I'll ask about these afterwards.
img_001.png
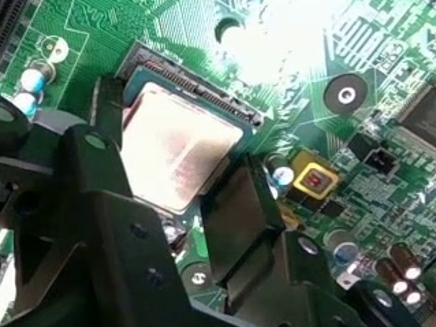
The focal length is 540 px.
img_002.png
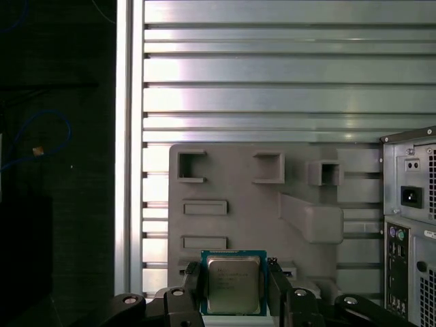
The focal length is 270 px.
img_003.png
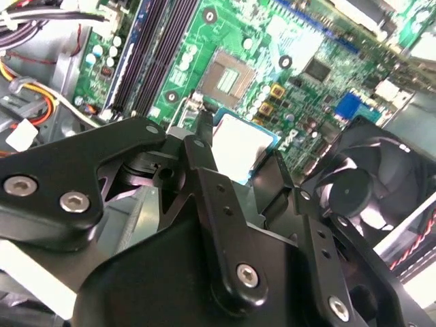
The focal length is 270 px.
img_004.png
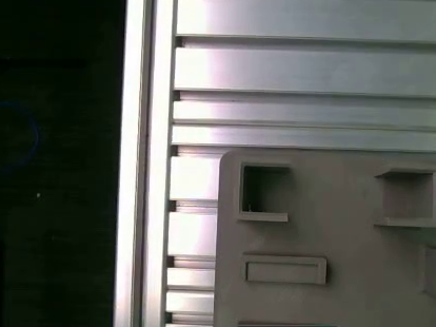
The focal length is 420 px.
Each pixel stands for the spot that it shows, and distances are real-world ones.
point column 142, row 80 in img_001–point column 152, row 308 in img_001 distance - 8.3cm
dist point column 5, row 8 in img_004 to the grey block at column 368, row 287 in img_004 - 134.7cm
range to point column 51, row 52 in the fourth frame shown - 125.9cm
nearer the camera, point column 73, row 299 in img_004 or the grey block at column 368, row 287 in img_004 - the grey block at column 368, row 287 in img_004
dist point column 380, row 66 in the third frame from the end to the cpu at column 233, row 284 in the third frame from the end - 35.5cm
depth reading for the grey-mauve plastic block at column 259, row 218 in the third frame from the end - 34.7cm
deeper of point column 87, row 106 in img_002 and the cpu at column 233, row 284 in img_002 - point column 87, row 106 in img_002
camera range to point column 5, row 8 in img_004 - 129.2cm
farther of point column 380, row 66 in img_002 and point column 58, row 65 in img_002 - point column 58, row 65 in img_002
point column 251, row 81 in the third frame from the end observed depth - 35.8cm
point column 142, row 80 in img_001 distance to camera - 14.4cm
